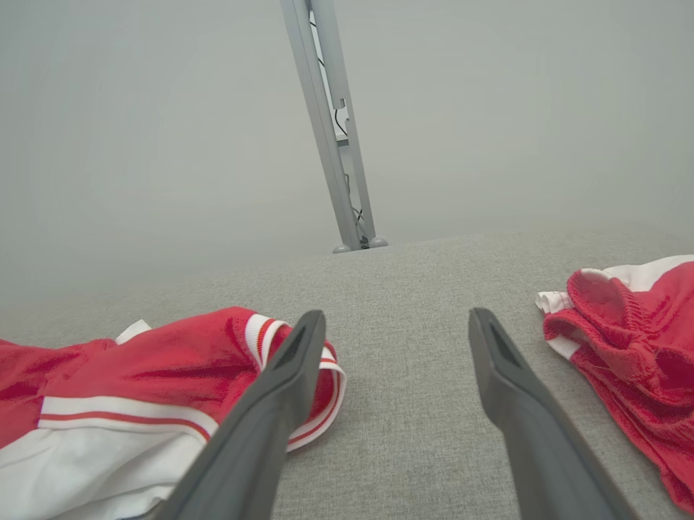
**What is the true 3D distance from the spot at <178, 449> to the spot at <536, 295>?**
270 millimeters.

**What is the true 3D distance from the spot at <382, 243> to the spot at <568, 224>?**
397 millimeters.

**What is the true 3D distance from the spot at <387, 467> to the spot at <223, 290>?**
279 millimeters.

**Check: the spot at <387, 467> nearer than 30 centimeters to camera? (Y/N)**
Y.

